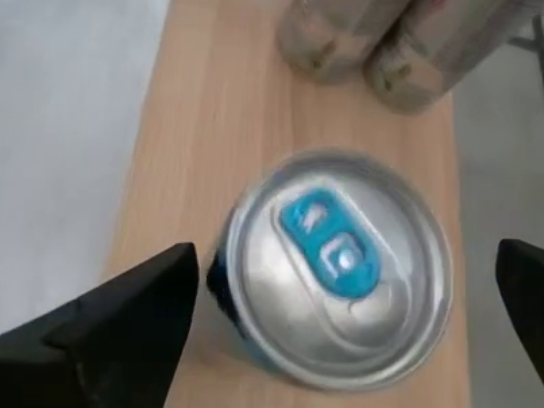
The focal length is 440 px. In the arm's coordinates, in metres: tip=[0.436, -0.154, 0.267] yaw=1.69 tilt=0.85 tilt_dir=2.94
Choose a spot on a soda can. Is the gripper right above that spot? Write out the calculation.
Soda can: at (332, 276)
Where the gripper would land: (345, 267)
Error right in the image ≈ -0.009 m
Error up in the image ≈ -0.007 m
Image right, in the arm's axes = (cos(yaw), sin(yaw)) = (cos(1.69), sin(1.69)) = (-0.119, 0.993)
Image up, in the arm's axes = (-sin(yaw), cos(yaw)) = (-0.993, -0.119)
Move = error right · image right + error up · image up = -0.009 · (-0.119, 0.993) + (-0.007) · (-0.993, -0.119) = (0.008, -0.008) m
Goal = tip + move = (0.436, -0.154) + (0.008, -0.008) = (0.444, -0.162) m
Length of the move = √(0.008² + (-0.008)²) = 0.011 m
Lined up (within 0.02 m)? 0.011 < 0.02, so yes
